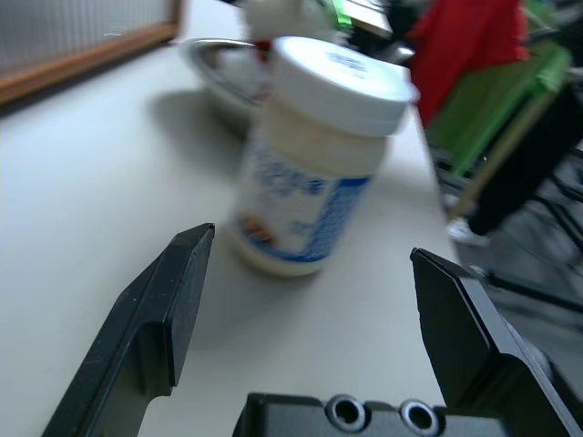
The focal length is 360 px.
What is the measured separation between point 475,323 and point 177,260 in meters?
0.066

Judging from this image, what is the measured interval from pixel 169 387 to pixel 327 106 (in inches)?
4.85

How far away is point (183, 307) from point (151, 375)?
0.014 meters

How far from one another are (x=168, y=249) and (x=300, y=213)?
10.3 cm

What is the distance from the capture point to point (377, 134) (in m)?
0.161

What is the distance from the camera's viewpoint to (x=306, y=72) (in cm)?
15.2

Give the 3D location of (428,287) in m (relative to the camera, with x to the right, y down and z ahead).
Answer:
(0.038, 0.019, 0.099)

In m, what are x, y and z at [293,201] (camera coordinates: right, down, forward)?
(0.001, -0.009, 0.177)

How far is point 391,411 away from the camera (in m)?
0.062

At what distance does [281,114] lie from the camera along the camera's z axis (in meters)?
0.166

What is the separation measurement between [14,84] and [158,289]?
262 millimetres

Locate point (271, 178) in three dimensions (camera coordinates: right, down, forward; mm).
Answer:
(-10, -20, 176)

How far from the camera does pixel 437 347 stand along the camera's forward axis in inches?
3.57

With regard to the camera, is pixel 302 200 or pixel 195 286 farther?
pixel 302 200

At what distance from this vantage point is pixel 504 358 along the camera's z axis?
0.223ft

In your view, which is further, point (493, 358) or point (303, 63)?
point (303, 63)

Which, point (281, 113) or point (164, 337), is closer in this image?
point (164, 337)

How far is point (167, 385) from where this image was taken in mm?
73

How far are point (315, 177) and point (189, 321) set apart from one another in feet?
0.342

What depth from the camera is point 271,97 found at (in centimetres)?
17.2

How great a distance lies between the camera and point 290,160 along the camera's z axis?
169mm

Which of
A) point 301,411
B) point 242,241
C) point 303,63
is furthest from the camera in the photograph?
point 242,241

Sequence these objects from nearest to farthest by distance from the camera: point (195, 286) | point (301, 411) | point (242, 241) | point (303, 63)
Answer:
point (301, 411), point (195, 286), point (303, 63), point (242, 241)
